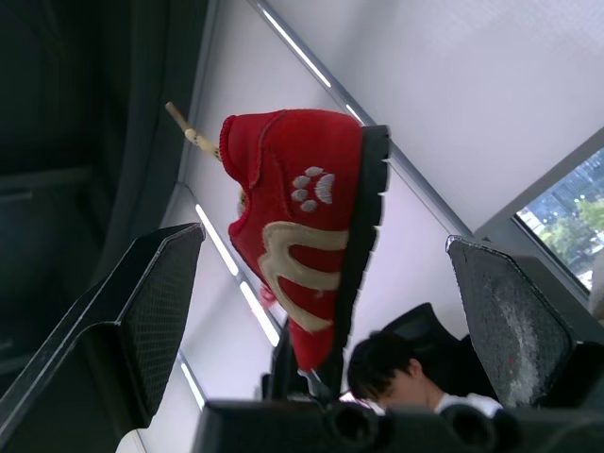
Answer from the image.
- measured depth of the red shoe at (302, 237): 13.9 centimeters
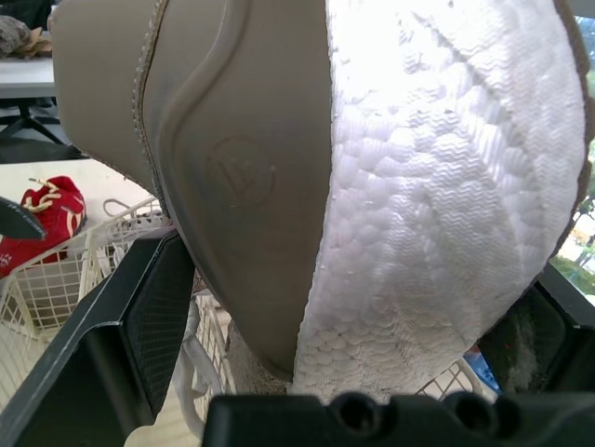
- measured depth of the point at (578, 199): 6.0 centimeters
